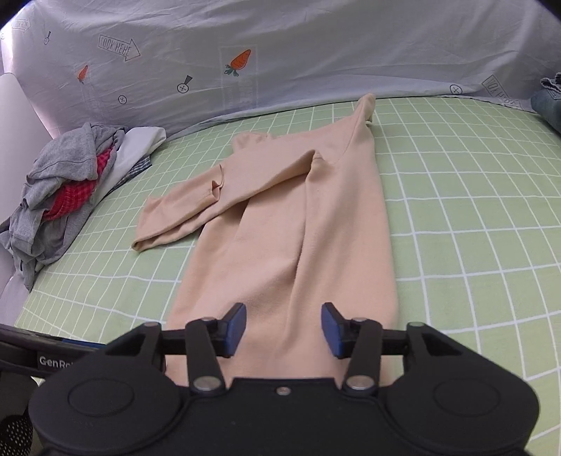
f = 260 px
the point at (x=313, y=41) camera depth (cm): 39.7
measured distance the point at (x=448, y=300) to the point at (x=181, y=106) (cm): 61.8
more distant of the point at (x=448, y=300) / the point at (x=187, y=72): point at (x=187, y=72)
